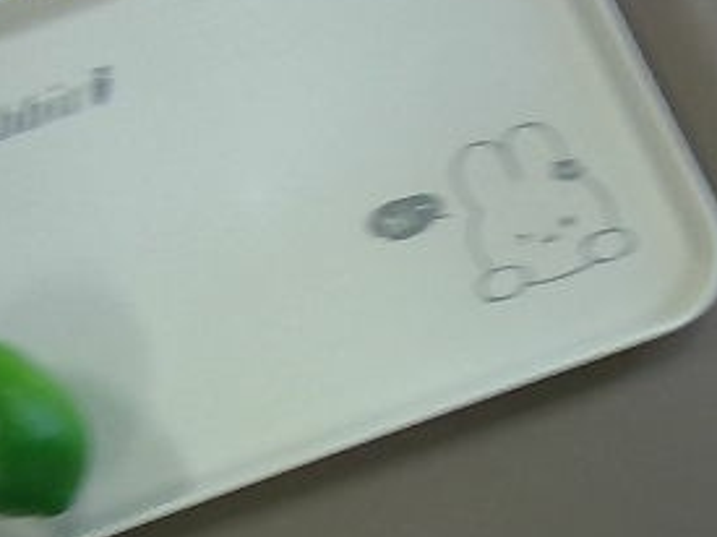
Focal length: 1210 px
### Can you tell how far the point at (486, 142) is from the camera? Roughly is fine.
0.45 metres.

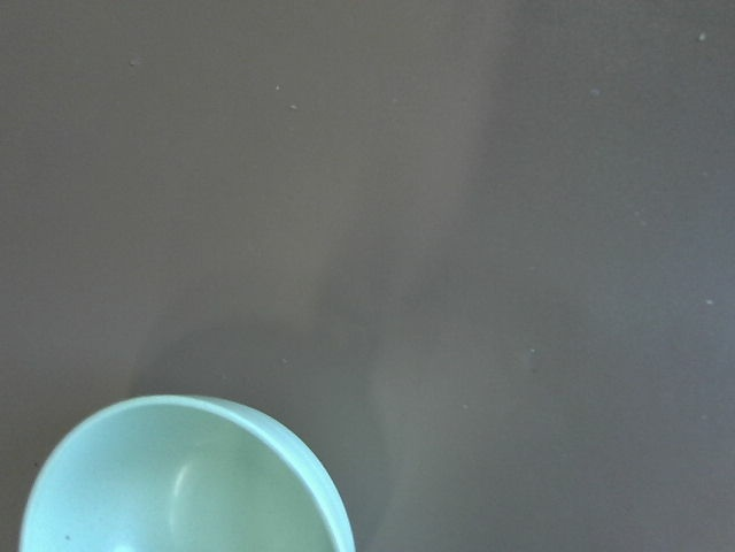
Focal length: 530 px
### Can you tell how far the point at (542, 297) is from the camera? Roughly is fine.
0.21 metres.

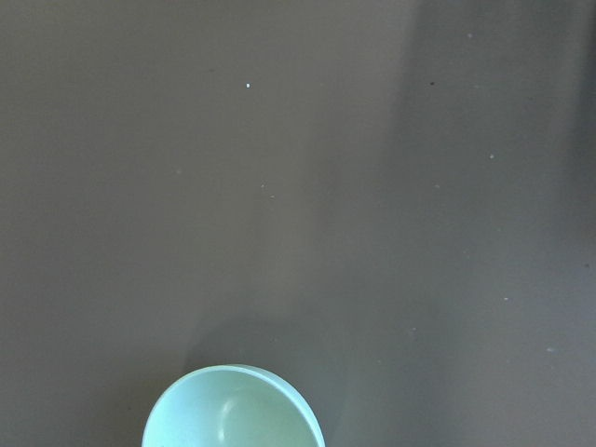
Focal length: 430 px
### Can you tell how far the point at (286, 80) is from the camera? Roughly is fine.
0.35 metres.

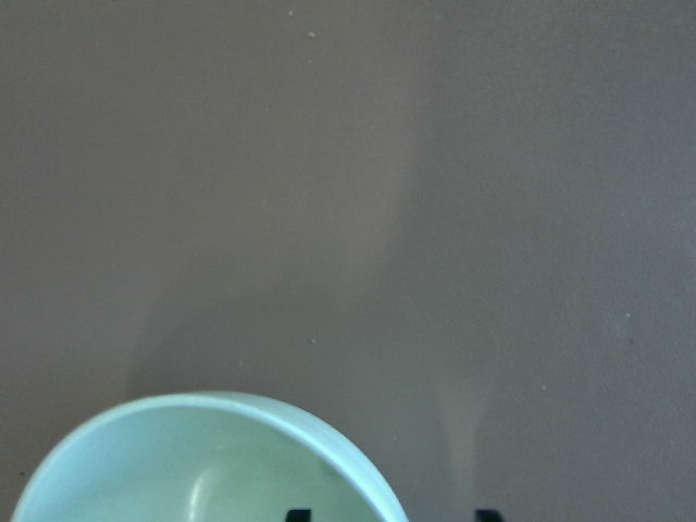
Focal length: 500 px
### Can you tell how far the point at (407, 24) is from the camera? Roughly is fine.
0.17 metres.

